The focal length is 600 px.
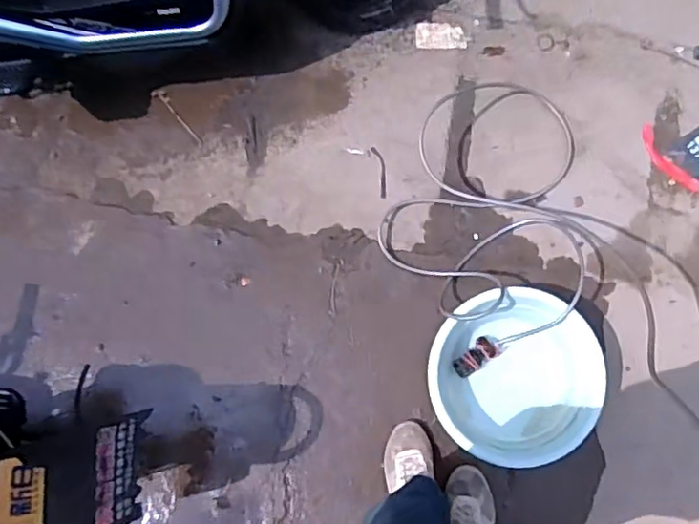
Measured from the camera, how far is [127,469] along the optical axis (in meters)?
1.21

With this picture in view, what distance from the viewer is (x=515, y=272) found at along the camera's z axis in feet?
4.45

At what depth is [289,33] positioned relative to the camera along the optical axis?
1452 mm

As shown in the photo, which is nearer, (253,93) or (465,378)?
(465,378)

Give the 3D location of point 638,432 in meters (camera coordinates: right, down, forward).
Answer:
(0.625, 0.371, 1.230)

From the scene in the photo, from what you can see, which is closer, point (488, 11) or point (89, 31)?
point (89, 31)

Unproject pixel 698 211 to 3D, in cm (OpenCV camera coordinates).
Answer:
(80.1, -11.7, 129.5)

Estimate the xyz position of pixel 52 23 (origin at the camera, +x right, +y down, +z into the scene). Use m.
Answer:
(-0.580, -0.471, 1.287)

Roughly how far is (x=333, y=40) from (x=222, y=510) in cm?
110.0

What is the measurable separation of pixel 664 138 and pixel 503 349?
628 mm

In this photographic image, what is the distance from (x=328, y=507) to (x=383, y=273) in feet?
1.72

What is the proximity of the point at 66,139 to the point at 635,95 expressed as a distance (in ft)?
4.46

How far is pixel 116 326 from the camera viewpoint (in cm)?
142.1

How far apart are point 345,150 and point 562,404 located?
0.77 meters

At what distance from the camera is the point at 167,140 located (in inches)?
59.45

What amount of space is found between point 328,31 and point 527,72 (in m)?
0.49

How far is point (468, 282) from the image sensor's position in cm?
138.9

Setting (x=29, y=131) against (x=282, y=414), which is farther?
(x=29, y=131)

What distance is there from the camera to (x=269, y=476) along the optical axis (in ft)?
4.35

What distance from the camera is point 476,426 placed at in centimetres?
129.4

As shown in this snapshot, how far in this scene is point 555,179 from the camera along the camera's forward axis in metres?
1.36
